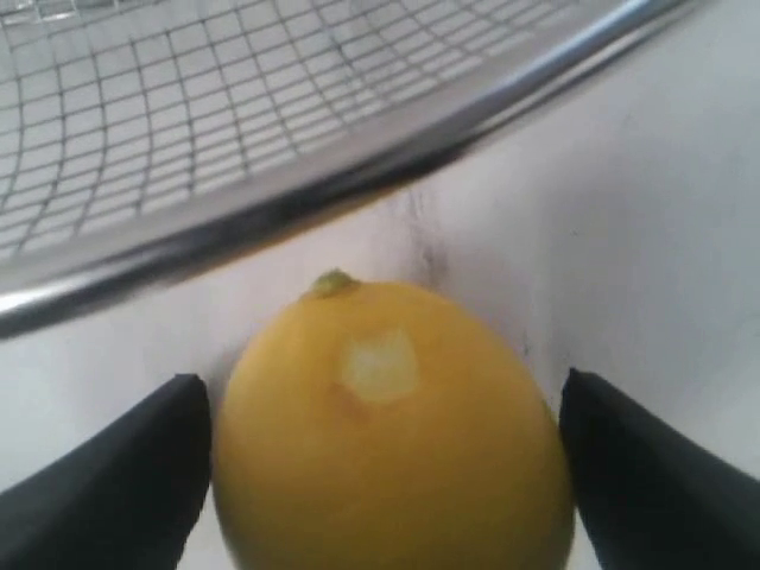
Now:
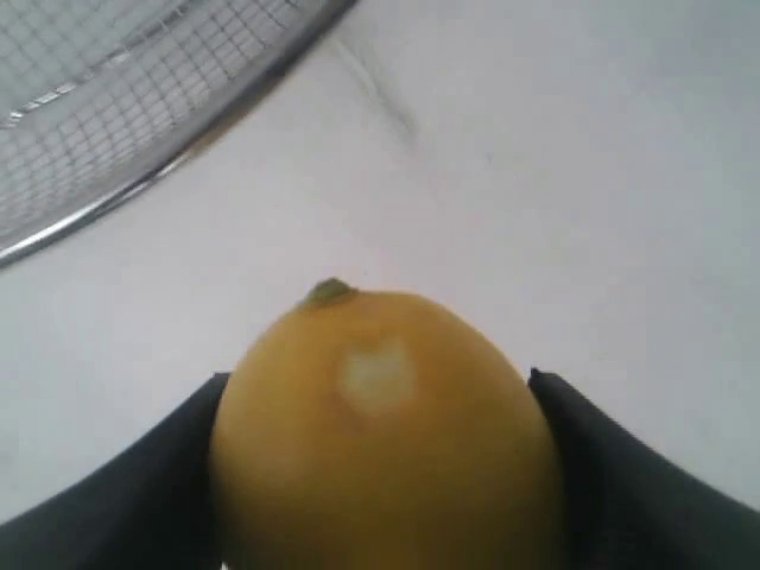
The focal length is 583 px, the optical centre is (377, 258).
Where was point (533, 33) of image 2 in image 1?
[634, 205]
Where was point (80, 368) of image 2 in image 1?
out of view
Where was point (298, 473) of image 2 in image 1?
moved
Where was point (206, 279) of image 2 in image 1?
[35, 403]
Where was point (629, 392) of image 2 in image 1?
out of view
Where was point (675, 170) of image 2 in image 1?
[743, 439]
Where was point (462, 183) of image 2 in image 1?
hidden
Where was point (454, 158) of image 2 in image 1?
hidden
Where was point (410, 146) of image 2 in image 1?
hidden
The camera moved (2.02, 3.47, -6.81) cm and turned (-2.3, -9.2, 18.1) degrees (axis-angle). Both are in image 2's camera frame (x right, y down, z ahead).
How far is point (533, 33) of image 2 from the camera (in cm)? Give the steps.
Same point in image 1: (634, 205)
Lens distortion: small
Without the rotation = (634, 205) rotated by (2.3, 9.2, -18.1) degrees = (719, 76)
Disparity in x = 719 - 533 = 186 px
Pixels from centre = 719 - 377 = 342 px
Depth = (focal length × move right - pixels from centre × move ahead) / disparity = (583 × 2.02 - 342 × (-6.81)) / 186 = (1177.66 - (-2329.02)) / 186 = 3506.68 / 186 = 18.9 cm
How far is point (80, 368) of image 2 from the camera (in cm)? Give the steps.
Same point in image 1: out of view, so can't triangulate
Depth by eye ≈ 20.3 cm
